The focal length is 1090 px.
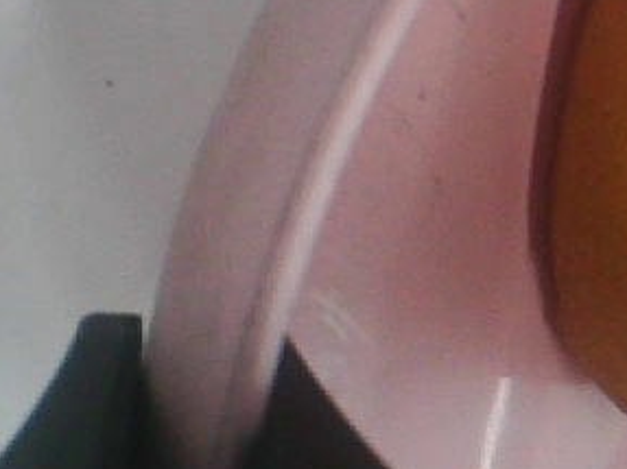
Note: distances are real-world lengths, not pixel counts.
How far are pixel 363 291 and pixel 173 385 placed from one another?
4.7 cm

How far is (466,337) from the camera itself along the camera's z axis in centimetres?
15.7

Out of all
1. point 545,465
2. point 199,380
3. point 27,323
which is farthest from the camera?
point 27,323

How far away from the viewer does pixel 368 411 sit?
0.143 metres

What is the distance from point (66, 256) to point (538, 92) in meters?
0.094

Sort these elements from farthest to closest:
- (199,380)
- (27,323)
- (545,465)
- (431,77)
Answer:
(27,323), (545,465), (431,77), (199,380)

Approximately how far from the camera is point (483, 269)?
0.158 metres

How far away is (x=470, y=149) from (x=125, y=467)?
0.076 meters

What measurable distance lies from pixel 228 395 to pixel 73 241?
0.376ft

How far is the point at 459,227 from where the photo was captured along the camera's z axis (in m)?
0.152

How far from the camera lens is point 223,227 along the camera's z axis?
0.311ft

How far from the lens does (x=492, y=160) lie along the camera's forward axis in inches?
6.02

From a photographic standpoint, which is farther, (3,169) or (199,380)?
(3,169)

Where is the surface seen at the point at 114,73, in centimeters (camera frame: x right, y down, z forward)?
(-3.7, -3.0, 20.1)

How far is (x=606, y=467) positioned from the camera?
0.176m

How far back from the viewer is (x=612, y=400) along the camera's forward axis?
0.165 metres

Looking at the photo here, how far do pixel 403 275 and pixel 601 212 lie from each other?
29 millimetres

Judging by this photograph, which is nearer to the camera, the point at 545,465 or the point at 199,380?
the point at 199,380

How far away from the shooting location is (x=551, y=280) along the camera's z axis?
167 millimetres

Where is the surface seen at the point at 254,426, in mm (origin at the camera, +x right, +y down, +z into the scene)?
(-5, 16, 93)

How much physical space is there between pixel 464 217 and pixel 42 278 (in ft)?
0.284

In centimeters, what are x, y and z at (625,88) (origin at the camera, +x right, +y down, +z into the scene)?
(4.0, -1.9, 14.8)

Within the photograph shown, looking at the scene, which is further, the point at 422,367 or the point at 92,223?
the point at 92,223
